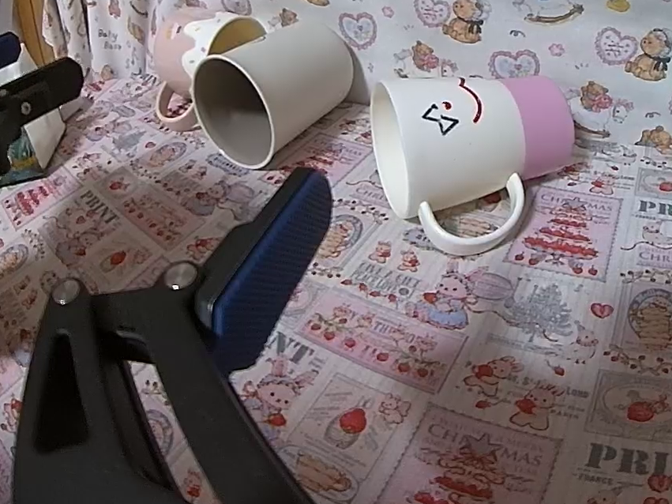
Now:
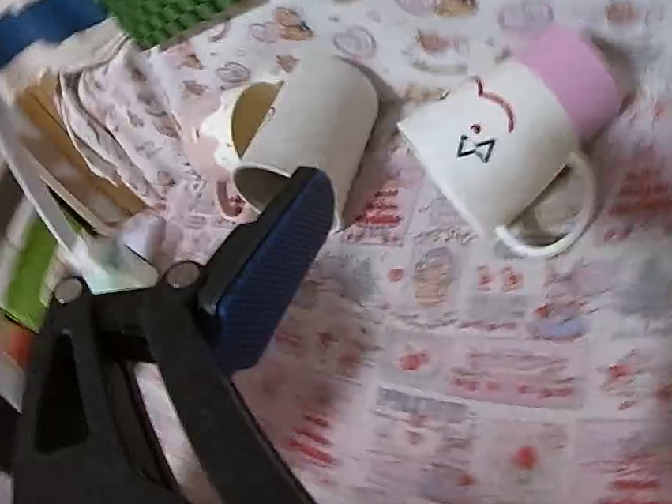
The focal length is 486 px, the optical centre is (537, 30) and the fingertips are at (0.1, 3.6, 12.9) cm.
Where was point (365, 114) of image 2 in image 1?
[333, 92]
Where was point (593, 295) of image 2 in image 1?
[485, 299]
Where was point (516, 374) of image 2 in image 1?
[379, 340]
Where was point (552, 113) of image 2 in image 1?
[513, 130]
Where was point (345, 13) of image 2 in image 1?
out of view
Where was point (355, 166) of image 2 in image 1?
[300, 129]
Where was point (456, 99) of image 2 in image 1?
[438, 82]
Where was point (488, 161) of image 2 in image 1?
[445, 135]
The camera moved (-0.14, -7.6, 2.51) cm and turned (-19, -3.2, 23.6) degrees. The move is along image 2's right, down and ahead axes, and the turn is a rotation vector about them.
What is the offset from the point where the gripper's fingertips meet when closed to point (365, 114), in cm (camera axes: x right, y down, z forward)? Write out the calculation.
In image 1: (333, 92)
Lens distortion: significant, but it mostly cancels in the depth
Corrected for the turn = (333, 92) rotated by (19, 3.2, -23.6) degrees = (374, 4)
Parallax in y = 4 - 114 = -110 px
Pixels from centre = 4 - 30 = -26 px
Depth = (focal length * move down - pixels from centre * move ahead) / parallax = (486 * (-7.6) - (-26) * 2.51) / (-110) = (-3693.6 - (-65.26)) / (-110) = -3628.34 / (-110) = 33.0 cm
Right of the camera: about -12.3 cm
Down from the camera: about 6.0 cm
From the fingertips = (right, down, depth) - fingertips = (-12.3, 6.0, 33.0) - (0.1, 3.6, 12.9) = (-12.4, 2.4, 20.1) cm
Between the fingers? no
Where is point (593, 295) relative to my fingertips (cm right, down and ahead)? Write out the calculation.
In image 1: (485, 299)
Lens distortion: significant, but it mostly cancels in the depth
Corrected for the turn = (485, 299) rotated by (19, 3.2, -23.6) degrees = (585, 113)
Parallax in y = 113 - 295 = -182 px
Pixels from centre = 113 - 30 = 83 px
Depth = (focal length * move down - pixels from centre * move ahead) / parallax = (486 * (-7.6) - 83 * 2.51) / (-182) = (-3693.6 - 208.33) / (-182) = -3901.93 / (-182) = 21.4 cm
Right of the camera: about 2.8 cm
Down from the camera: about 13.1 cm
From the fingertips = (right, down, depth) - fingertips = (2.8, 13.1, 21.4) - (0.1, 3.6, 12.9) = (2.7, 9.5, 8.5) cm
Between the fingers? no
